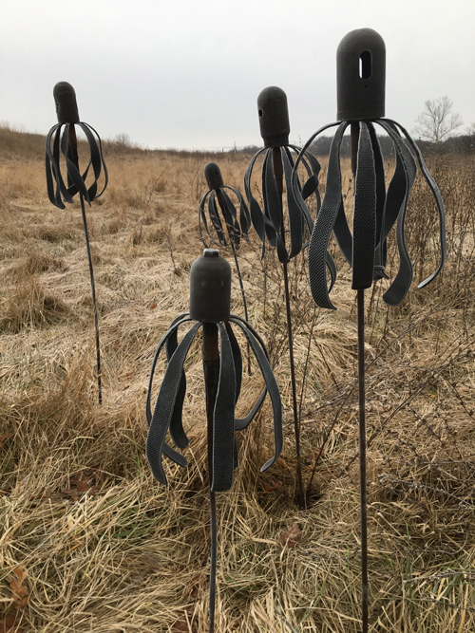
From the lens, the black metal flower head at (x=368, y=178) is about 0.93 meters away.
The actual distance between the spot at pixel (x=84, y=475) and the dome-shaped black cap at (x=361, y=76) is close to 1.74 meters.
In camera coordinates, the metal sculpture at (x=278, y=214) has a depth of 1.52 meters.
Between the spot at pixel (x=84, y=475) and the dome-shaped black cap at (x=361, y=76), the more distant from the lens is the spot at pixel (x=84, y=475).
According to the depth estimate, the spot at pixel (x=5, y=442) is 2.14 meters from the camera.
